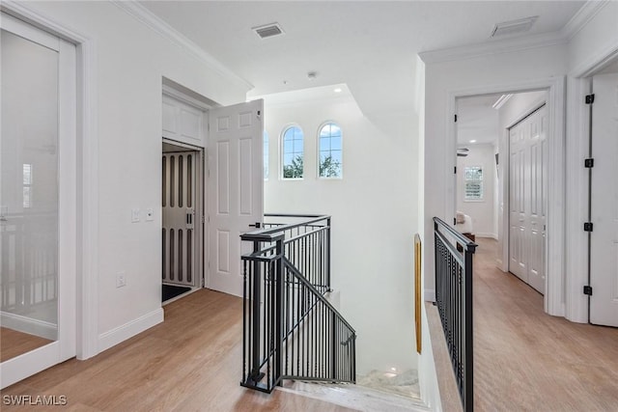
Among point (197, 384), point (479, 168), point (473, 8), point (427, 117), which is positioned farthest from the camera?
point (479, 168)

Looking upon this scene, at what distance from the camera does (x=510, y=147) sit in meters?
4.41

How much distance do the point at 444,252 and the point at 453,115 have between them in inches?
63.3

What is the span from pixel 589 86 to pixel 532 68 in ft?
1.63

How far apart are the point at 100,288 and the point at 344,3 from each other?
9.99 ft

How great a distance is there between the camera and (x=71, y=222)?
2154mm

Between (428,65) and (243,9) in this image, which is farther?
(428,65)

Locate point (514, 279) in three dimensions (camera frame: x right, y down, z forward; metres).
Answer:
(2.91, 1.04, 4.07)

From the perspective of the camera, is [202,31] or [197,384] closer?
[197,384]

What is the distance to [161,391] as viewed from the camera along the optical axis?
1.80 meters

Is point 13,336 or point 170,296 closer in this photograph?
point 13,336

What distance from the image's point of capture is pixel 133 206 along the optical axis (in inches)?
100

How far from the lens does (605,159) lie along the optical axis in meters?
2.56

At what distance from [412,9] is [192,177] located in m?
3.20

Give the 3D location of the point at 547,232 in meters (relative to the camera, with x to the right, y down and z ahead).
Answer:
(2.37, 0.26, 2.86)

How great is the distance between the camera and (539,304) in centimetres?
309

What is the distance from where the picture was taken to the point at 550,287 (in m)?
2.82

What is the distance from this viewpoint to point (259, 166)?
3.47 meters

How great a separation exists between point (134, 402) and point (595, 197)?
12.9 feet

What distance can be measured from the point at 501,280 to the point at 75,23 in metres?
5.38

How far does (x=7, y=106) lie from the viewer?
1886 millimetres

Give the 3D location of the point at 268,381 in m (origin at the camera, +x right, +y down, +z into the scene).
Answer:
(-0.25, 1.11, 1.81)

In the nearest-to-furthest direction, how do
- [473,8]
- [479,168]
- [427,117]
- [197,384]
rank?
1. [197,384]
2. [473,8]
3. [427,117]
4. [479,168]
